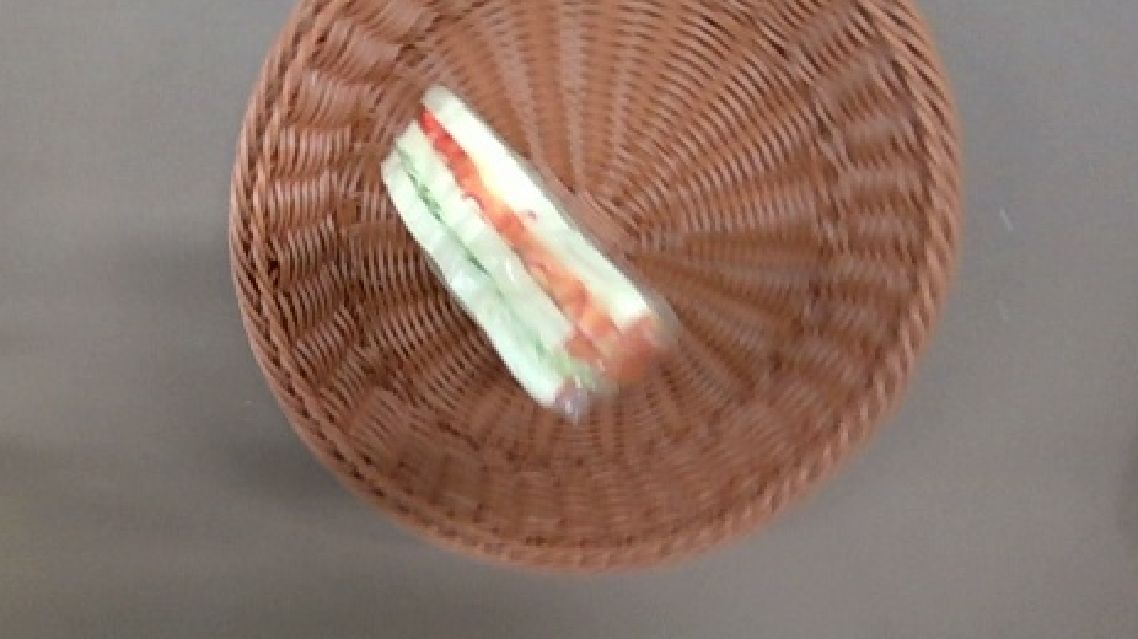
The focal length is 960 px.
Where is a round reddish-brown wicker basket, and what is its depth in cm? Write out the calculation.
Pixel: (650, 11)
Edge pixels: (232, 202), (957, 202)
Size in the image = 957 - 232 = 725 px
Actual size ≈ 28.6 cm
Distance = focal length * actual size / size in the image = 960 * 28.6 / 725 = 37.9 cm
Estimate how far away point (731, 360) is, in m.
0.439
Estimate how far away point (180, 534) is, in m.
0.491
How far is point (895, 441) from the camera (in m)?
0.470
